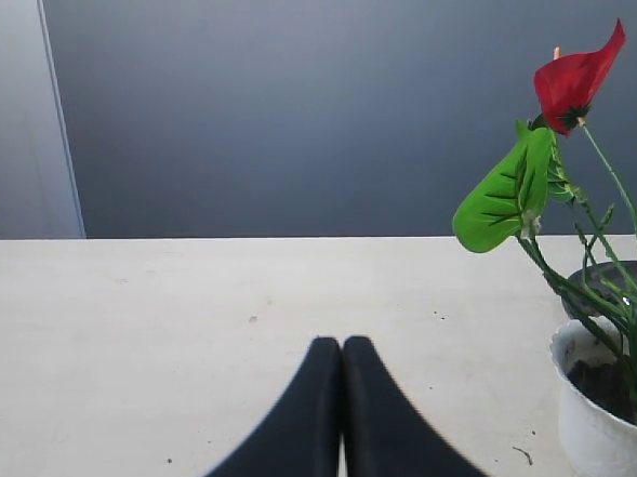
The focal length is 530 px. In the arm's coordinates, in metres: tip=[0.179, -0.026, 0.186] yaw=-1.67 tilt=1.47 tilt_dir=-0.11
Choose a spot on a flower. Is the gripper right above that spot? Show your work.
Flower: at (573, 81)
Going straight down, the gripper lands: below the image
Gap right in the image ≈ 0.157 m
Gap up in the image ≈ 0.272 m
Image right, in the arm's axes = (cos(yaw), sin(yaw)) = (cos(-1.67), sin(-1.67)) = (-0.099, -0.995)
Image up, in the arm's axes = (-sin(yaw), cos(yaw)) = (0.995, -0.099)
Move = gap right × image right + gap up × image up = 0.157 × (-0.099, -0.995) + 0.272 × (0.995, -0.099) = (0.255, -0.183) m
Target = tip + move = (0.179, -0.026) + (0.255, -0.183) = (0.434, -0.209) m
Distance to move = √(0.255² + (-0.183)²) = 0.314 m
Lined up (within 0.02 m)? 0.314 ≥ 0.02, so no
